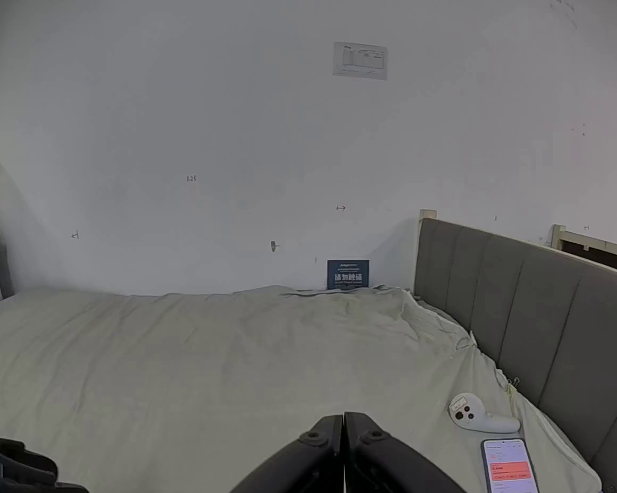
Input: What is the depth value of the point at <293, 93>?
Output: Close to 44.6 in.
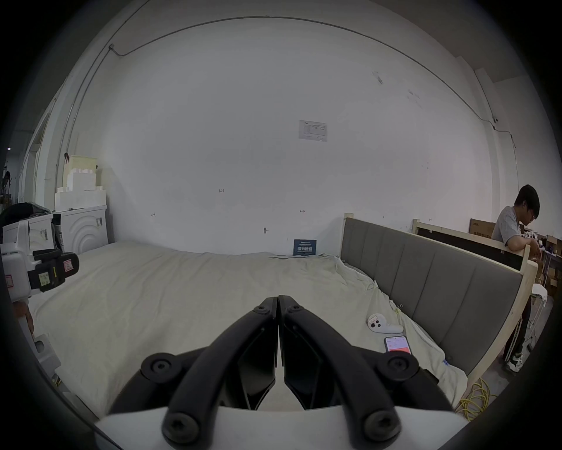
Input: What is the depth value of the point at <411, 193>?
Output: Close to 49.9 in.
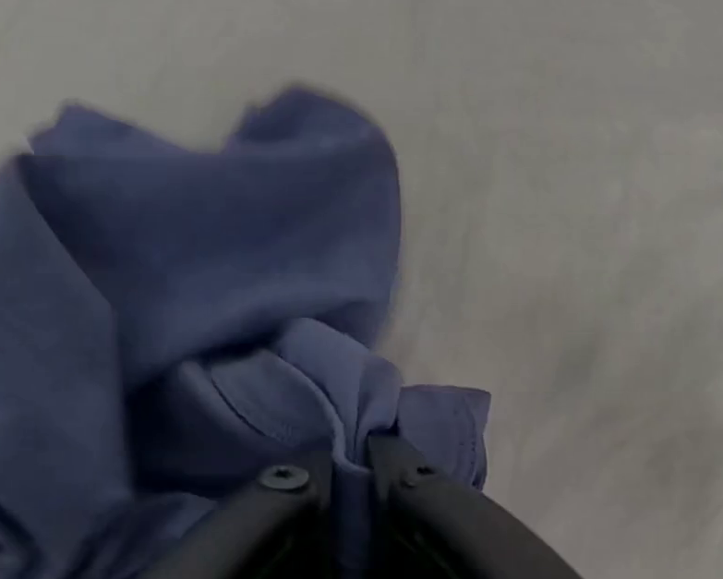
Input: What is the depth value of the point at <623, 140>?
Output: Close to 8.7 in.
